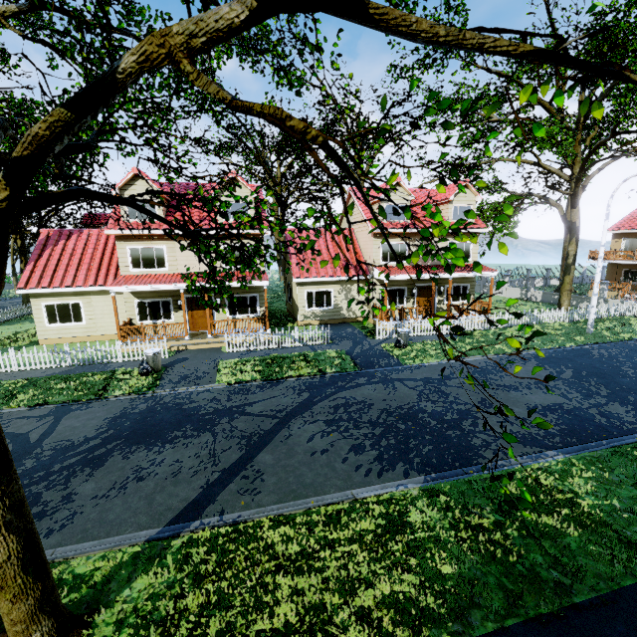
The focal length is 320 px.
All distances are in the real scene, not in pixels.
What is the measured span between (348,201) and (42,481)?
2341 centimetres

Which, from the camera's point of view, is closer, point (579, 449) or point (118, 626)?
point (118, 626)

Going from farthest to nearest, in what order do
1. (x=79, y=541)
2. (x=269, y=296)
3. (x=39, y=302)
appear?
(x=269, y=296) → (x=39, y=302) → (x=79, y=541)

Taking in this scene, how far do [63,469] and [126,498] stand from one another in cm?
238

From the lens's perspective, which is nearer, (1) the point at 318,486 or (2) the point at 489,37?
(2) the point at 489,37

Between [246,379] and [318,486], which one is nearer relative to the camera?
[318,486]

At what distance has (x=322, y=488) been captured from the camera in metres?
7.09

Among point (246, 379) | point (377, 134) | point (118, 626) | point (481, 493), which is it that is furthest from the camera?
point (246, 379)

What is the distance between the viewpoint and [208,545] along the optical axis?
225 inches

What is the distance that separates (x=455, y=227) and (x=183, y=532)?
6.87 m

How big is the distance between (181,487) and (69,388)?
8.60 meters

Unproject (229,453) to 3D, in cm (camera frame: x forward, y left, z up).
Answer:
(837, 234, -354)

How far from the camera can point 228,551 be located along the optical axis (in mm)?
5539

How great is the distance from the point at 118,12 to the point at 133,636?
9.21 metres

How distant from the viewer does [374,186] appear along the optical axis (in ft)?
8.48

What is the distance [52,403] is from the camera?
11.5 meters

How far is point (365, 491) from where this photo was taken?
6.98m

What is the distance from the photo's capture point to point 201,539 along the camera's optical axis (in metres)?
5.77

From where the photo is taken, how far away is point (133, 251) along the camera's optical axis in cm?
1778

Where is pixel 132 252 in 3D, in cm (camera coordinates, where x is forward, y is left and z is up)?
(1778, 1036, 370)

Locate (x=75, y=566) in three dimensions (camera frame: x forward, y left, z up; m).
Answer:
(5.39, 4.12, -4.21)

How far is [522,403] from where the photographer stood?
422 inches

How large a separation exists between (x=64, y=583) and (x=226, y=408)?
19.6 ft
